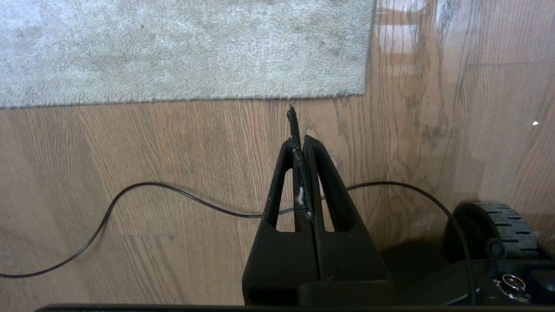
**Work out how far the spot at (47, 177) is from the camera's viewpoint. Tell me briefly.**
It's roughly 546 mm from the lens.

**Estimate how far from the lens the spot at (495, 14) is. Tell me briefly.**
That's 399 mm.

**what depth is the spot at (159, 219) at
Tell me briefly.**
Close to 578 mm.

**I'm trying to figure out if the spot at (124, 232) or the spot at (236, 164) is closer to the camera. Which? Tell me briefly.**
The spot at (236, 164) is closer.

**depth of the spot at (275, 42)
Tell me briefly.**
Roughly 410 mm.

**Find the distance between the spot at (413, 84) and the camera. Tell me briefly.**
Its depth is about 445 mm.

